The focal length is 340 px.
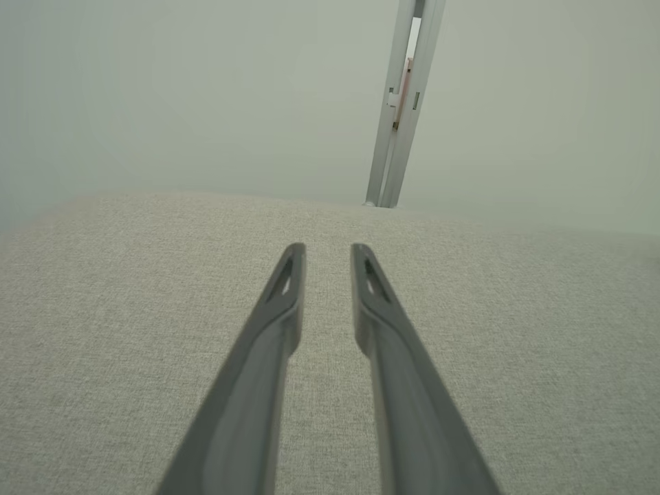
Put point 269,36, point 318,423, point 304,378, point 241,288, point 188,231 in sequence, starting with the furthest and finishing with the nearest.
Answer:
1. point 269,36
2. point 188,231
3. point 241,288
4. point 304,378
5. point 318,423

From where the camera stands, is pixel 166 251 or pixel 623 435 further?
pixel 166 251

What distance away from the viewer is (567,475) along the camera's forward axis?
0.659 ft

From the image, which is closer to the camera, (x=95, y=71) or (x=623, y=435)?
(x=623, y=435)

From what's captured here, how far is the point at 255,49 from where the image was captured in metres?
0.65

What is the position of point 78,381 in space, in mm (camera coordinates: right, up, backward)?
(-164, -88, -211)

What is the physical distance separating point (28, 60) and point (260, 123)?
49.4 centimetres

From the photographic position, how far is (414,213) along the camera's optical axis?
48.1cm

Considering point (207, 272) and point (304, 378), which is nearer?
point (304, 378)

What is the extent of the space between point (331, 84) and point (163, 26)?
34.9 cm

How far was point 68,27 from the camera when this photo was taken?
23.79 inches

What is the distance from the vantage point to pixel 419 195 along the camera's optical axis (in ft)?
2.69

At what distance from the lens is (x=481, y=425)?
0.22 metres

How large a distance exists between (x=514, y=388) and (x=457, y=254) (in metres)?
0.17

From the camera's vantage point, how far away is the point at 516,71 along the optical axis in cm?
67.9

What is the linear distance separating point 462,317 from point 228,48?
2.156 feet

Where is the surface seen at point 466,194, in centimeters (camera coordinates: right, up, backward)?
(33.2, 13.1, -82.1)

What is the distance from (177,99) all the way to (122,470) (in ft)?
2.32

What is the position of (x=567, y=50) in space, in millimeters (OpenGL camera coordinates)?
(481, 399, -661)

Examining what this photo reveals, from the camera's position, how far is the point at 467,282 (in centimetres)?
33.9

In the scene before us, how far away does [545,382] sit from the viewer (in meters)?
0.25

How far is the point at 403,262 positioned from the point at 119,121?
2.319 feet

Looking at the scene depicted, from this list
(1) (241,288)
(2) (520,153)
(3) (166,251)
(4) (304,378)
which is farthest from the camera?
(2) (520,153)
